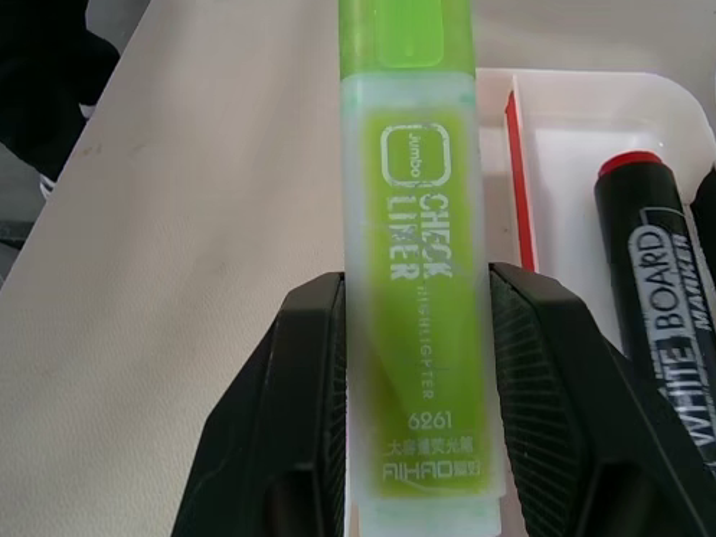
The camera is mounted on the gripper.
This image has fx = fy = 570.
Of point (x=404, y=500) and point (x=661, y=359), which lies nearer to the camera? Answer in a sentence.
Depth-wise, of point (x=404, y=500) and point (x=661, y=359), the nearer is point (x=404, y=500).
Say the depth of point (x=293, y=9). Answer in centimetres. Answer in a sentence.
Point (x=293, y=9) appears at a camera distance of 19.7 cm.
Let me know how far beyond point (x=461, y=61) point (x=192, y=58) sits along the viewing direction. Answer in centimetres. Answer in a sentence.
The front-to-back separation from point (x=461, y=61) back to point (x=192, y=58) is 9.0 cm.
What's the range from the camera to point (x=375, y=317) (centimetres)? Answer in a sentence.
The range from the camera to point (x=375, y=317) is 8.8 cm.
